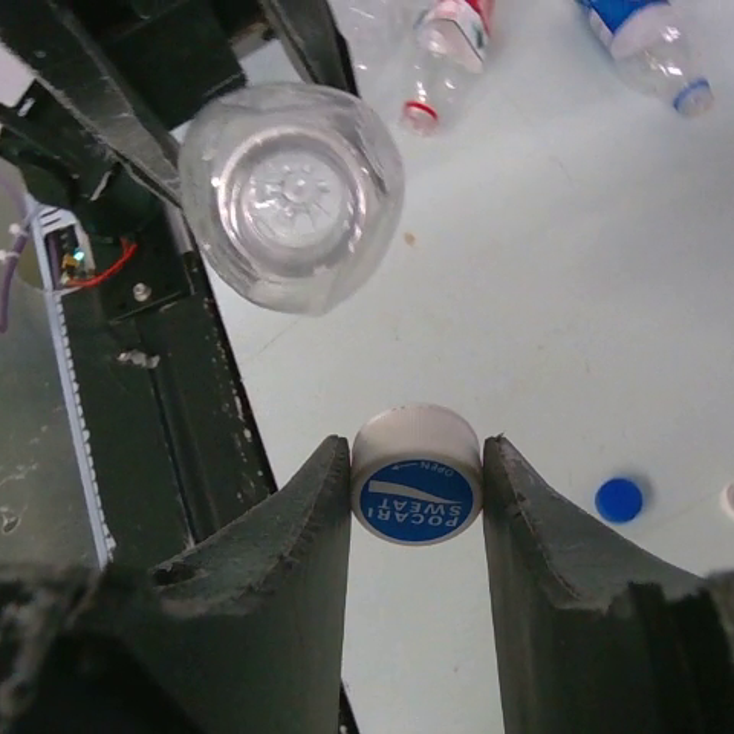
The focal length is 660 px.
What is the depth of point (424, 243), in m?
0.541
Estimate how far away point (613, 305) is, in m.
0.505
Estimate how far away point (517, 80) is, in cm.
59.5
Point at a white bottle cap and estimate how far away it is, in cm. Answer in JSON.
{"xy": [418, 465], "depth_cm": 13.3}
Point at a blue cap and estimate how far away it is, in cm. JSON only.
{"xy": [620, 500], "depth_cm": 44.1}
